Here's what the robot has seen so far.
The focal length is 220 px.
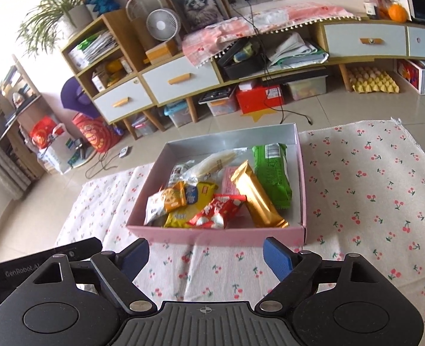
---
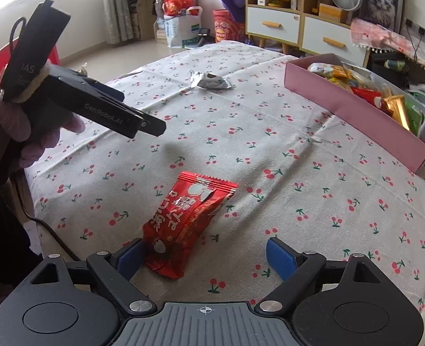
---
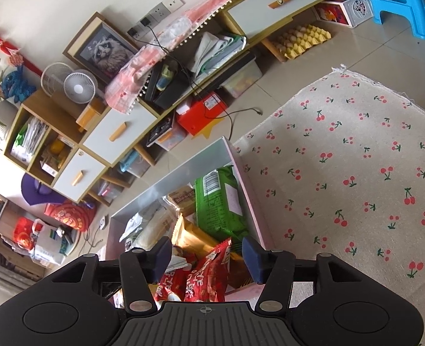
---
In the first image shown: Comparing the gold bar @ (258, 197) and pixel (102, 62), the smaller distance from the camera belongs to the gold bar @ (258, 197).
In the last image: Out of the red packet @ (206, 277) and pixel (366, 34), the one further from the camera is pixel (366, 34).
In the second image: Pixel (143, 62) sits 151.3 cm from the camera.
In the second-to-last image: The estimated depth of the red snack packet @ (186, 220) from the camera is 13.9 cm.
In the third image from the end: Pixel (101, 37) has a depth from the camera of 86.3 cm.
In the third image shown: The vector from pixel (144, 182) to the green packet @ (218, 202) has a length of 100.0 cm.
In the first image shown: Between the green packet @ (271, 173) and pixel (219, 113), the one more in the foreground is the green packet @ (271, 173).
